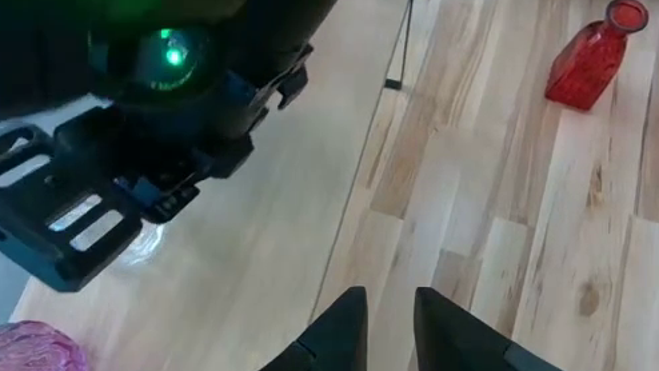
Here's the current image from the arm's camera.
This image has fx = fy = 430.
Which edge of the photo, left or right, is the pink vase at (20,356) nearer to?
left

If the frame stays fixed, which way must the picture move to put the red vase at (586,66) in the centre, right or left?
left

If the red vase at (586,66) and the pink vase at (20,356) swapped places, which one would move rightward in the picture, the red vase at (586,66) or the pink vase at (20,356)?
the pink vase

Starting at the camera, which would the arm touch after the shorter straight move, the red vase at (586,66) or the pink vase at (20,356)?
the pink vase

